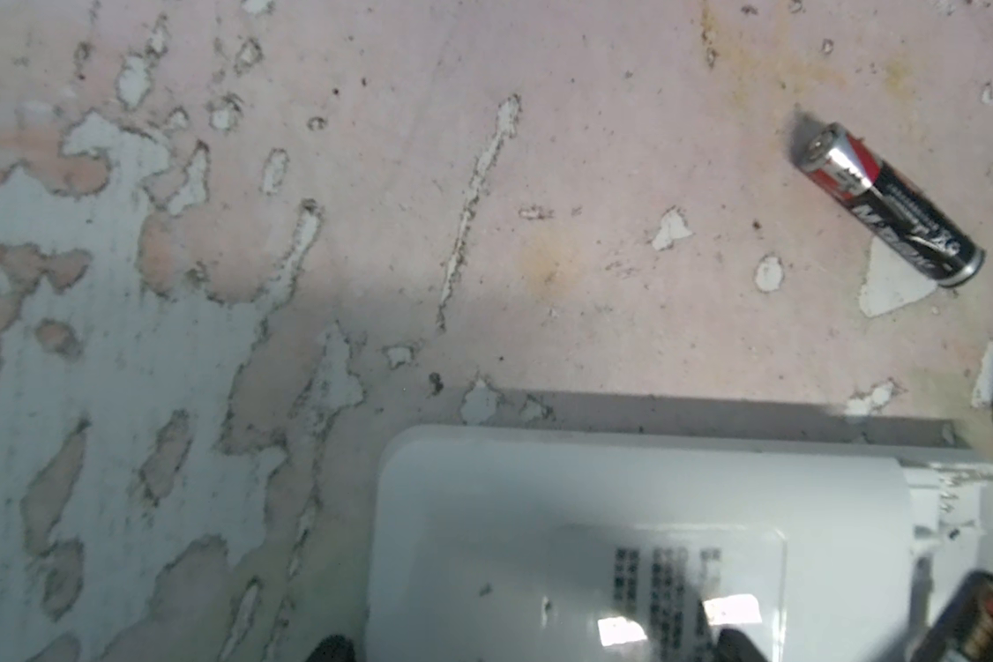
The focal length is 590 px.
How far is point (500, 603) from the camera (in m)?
0.089
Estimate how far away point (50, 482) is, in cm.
9.1
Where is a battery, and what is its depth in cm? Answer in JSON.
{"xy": [870, 189], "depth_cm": 11.9}
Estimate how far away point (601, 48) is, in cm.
11.4
